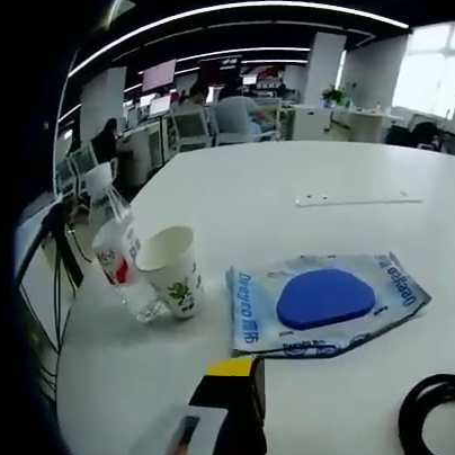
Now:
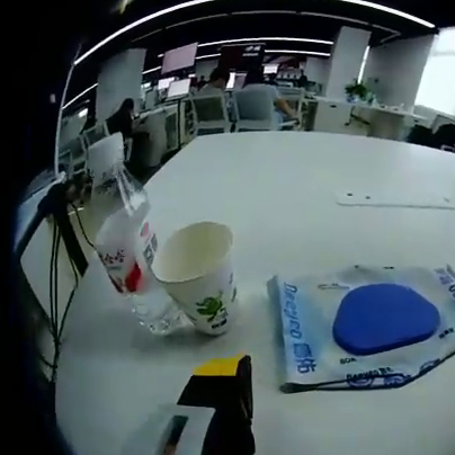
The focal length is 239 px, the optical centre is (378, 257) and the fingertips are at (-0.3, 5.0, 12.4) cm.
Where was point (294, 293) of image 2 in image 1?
[248, 281]
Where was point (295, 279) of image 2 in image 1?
[250, 270]
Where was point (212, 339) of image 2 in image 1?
[184, 321]
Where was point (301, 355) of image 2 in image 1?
[248, 329]
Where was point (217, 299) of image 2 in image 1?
[184, 284]
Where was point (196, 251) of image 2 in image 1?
[167, 248]
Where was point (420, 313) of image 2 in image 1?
[356, 294]
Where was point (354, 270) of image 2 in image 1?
[299, 260]
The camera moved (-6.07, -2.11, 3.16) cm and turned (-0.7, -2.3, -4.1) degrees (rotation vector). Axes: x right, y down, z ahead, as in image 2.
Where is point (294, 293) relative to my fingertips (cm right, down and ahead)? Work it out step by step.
Same point in image 1: (248, 281)
Lens distortion: too large to triangulate
Estimated depth ≈ 21.8 cm
Right of the camera ≈ -8.1 cm
Down from the camera ≈ 3.4 cm
Offset = (right, down, depth) - fingertips = (-8.1, 3.4, 21.8) - (-0.3, 5.0, 12.4) = (-7.8, -1.6, 9.4) cm
Between the fingers? no
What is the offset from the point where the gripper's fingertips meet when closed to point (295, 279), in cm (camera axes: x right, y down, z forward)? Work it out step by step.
Same point in image 1: (250, 270)
Lens distortion: too large to triangulate
Estimated depth ≈ 23.2 cm
Right of the camera ≈ -8.4 cm
Down from the camera ≈ 2.3 cm
Offset = (right, down, depth) - fingertips = (-8.4, 2.3, 23.2) - (-0.3, 5.0, 12.4) = (-8.1, -2.7, 10.8) cm
Between the fingers? no
